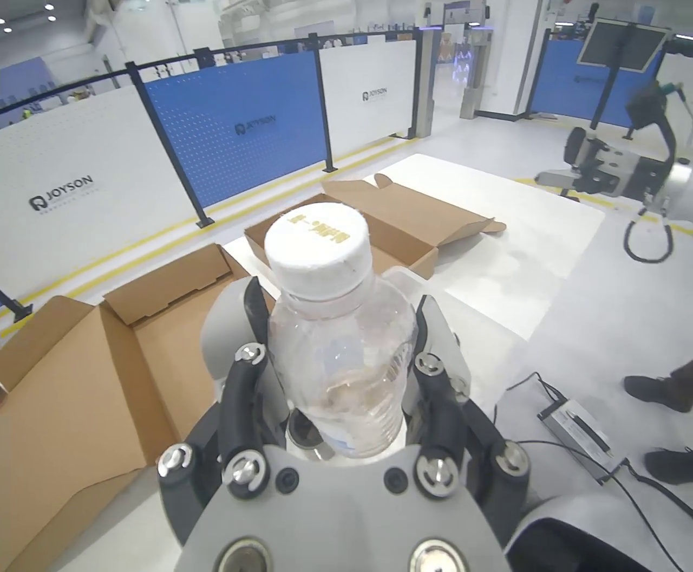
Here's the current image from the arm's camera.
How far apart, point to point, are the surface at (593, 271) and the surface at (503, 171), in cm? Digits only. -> 151.8
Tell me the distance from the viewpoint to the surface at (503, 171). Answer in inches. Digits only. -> 97.9
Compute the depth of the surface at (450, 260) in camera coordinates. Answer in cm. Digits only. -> 52.2
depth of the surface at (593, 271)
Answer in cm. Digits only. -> 144.1
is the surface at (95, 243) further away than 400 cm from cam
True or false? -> False
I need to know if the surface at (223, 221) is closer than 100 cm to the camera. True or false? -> False
